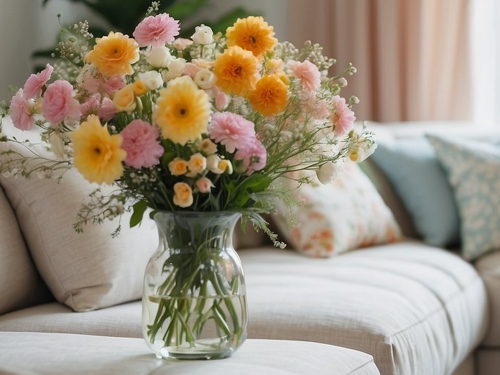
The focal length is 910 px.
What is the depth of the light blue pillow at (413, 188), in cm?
293.4
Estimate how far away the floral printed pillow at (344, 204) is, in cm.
265.6
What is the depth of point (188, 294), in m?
1.41
